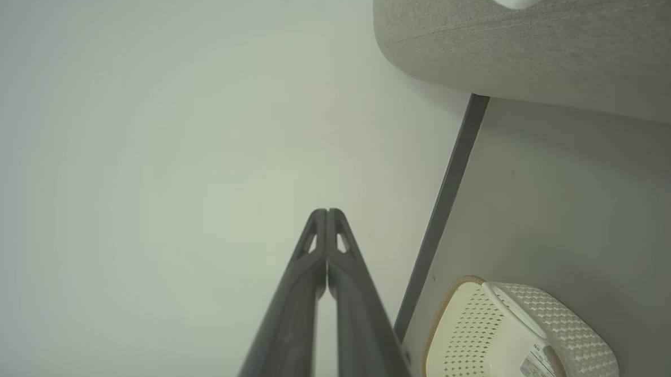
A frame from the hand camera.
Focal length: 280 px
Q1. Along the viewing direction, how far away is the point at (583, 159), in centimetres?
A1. 42.8 centimetres from the camera.

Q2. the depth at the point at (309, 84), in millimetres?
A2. Somewhere near 544 millimetres.

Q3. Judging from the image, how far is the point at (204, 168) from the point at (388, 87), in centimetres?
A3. Approximately 40.2 centimetres.

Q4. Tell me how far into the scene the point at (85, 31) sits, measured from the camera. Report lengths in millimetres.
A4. It's about 440 millimetres away.

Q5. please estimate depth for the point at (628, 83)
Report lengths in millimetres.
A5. 161 millimetres or so.

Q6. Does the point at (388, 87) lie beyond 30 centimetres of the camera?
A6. Yes

